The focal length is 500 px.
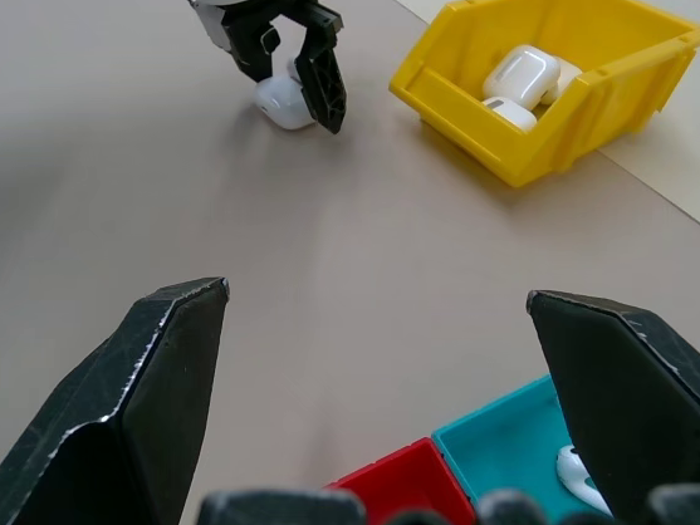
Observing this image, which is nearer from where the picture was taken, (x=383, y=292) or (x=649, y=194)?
(x=383, y=292)

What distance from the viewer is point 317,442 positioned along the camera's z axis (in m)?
0.204

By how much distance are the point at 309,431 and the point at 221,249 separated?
4.53 inches

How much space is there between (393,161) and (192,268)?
15.1 cm

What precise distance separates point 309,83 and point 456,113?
9.5 cm

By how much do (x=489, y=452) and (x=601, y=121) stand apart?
0.737 feet

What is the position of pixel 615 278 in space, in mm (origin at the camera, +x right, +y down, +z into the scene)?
(148, 9, 276)

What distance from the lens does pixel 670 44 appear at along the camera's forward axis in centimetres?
30.6

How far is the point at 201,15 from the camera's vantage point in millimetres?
301

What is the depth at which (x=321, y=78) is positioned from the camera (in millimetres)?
309

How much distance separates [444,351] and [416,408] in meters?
0.034

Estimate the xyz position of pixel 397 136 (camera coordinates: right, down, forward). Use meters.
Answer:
(0.034, -0.089, 0.352)

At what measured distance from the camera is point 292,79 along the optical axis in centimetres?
34.6

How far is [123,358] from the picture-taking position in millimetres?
64

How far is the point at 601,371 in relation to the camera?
0.252ft

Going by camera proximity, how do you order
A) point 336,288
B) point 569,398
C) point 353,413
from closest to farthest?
1. point 569,398
2. point 353,413
3. point 336,288

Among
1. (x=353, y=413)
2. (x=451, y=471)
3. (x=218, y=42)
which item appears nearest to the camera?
(x=451, y=471)

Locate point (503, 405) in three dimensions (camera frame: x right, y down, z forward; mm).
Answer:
(55, 51, 177)

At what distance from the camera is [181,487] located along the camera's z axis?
0.072 metres

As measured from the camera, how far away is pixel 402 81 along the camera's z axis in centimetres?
33.9

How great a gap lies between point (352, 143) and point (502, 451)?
0.225 meters

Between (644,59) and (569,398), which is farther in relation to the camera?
(644,59)

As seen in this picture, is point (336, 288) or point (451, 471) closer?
point (451, 471)
